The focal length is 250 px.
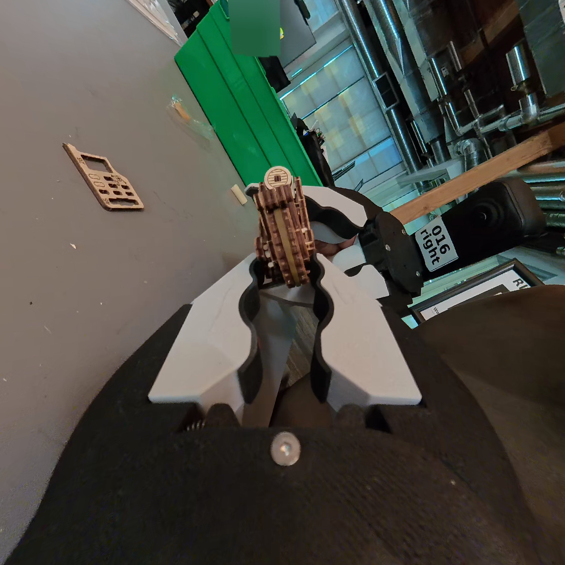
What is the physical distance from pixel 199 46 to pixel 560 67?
2.75 meters

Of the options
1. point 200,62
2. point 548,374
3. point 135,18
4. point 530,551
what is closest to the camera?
point 530,551

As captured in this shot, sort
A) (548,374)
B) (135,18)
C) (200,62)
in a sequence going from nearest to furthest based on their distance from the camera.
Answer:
(548,374) < (135,18) < (200,62)

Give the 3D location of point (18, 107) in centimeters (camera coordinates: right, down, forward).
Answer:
(-12.6, -8.4, 12.2)

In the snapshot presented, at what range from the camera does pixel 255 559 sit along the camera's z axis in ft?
0.13

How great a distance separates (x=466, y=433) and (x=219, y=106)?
17.46 inches

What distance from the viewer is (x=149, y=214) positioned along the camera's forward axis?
171 millimetres

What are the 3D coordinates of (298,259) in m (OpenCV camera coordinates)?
(0.007, -0.011, 0.114)

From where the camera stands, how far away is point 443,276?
148.90 inches

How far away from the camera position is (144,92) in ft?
0.79

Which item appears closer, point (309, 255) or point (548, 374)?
point (309, 255)

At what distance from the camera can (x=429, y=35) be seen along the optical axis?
3.24 metres

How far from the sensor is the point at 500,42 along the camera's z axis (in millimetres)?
2618

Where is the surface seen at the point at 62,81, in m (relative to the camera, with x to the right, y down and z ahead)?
(-0.133, -0.122, 0.154)

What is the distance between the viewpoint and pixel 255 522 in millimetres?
42

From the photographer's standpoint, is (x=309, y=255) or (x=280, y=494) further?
(x=309, y=255)

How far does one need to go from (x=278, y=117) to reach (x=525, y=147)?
3016 mm

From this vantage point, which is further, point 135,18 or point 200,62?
point 200,62

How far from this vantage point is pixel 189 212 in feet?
0.71

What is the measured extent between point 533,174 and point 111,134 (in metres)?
3.25

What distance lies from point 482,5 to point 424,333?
14.496 feet

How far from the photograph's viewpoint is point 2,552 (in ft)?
0.22

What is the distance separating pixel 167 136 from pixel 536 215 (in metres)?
0.30
